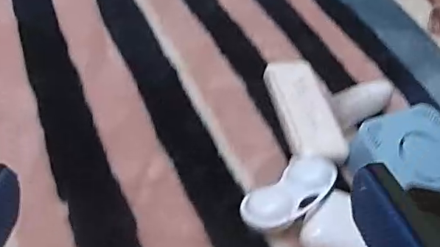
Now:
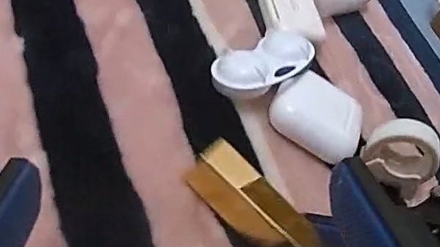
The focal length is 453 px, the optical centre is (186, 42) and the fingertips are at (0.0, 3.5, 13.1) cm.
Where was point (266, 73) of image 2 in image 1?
[291, 206]
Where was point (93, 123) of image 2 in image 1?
out of view
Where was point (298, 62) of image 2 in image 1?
[321, 188]
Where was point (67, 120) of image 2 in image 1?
out of view
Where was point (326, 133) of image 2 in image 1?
out of view
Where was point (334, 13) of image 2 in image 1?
[357, 121]
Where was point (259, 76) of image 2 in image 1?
[285, 211]
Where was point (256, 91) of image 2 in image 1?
[284, 225]
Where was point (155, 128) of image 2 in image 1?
out of view
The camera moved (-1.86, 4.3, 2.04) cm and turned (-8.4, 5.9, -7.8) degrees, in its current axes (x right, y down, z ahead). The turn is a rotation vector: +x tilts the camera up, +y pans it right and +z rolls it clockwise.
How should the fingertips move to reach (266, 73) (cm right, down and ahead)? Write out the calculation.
Same point in image 1: (291, 206)
Lens distortion: too large to triangulate
Estimated depth ≈ 22.0 cm
Right of the camera = (x - centre x) · depth / focal length = (266 - 186) · 22.0 / 453 = 3.9 cm
Down from the camera = (y - centre y) · depth / focal length = (73 - 42) · 22.0 / 453 = 1.5 cm
Offset = (right, down, depth) - fingertips = (3.9, 1.5, 22.0) - (0.0, 3.5, 13.1) = (3.9, -2.0, 8.9) cm
Between the fingers? no
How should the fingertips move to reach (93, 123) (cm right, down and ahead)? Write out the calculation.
Same point in image 1: out of view, so can't triangulate
Estimated depth ≈ 18.9 cm
Right of the camera ≈ -4.0 cm
Down from the camera ≈ 3.5 cm
Offset = (right, down, depth) - fingertips = (-4.0, 3.5, 18.9) - (0.0, 3.5, 13.1) = (-4.0, 0.0, 5.8) cm
Between the fingers? no
